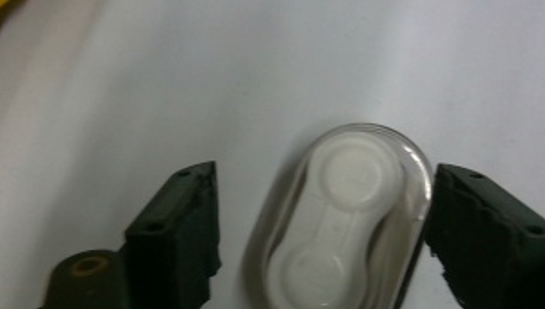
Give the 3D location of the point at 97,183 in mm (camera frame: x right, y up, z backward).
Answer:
(-57, -10, -129)

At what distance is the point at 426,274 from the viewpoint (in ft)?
0.38

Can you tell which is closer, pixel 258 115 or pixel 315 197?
pixel 315 197

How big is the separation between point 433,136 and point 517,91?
34mm

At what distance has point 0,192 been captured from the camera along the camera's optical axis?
0.13 meters

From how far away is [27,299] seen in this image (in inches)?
4.76

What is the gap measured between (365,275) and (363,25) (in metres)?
0.09

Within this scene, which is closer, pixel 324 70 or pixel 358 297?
pixel 358 297

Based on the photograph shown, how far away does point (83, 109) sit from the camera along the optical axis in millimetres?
135

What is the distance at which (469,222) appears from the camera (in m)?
0.08

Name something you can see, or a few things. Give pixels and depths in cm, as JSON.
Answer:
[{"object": "case", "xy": [347, 233], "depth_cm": 10.4}]

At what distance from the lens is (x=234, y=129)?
0.13 m

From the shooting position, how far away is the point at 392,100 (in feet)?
0.43

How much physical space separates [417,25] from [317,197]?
75mm

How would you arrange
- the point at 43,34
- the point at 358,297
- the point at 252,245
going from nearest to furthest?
the point at 358,297 < the point at 252,245 < the point at 43,34

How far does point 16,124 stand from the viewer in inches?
5.30

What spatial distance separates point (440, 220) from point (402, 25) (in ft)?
0.24

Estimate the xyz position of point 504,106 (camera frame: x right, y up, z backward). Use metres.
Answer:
(0.079, 0.016, -0.128)
